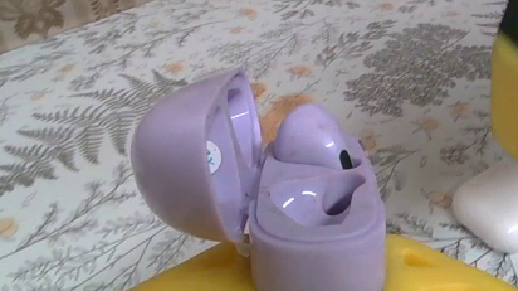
What width must the gripper clear to close on the earbud? Use a full sentence.
Side to side, the width of the earbud is about 1.2 cm.
how far apart the lilac oval plastic charging case at (296, 241) and the earbud at (309, 139)
Use a full sentence.
A straight line from the lilac oval plastic charging case at (296, 241) to the earbud at (309, 139) would be 2.7 cm long.
distance from camera to the earbud? Use a full sentence.
The depth of the earbud is 8.9 cm.
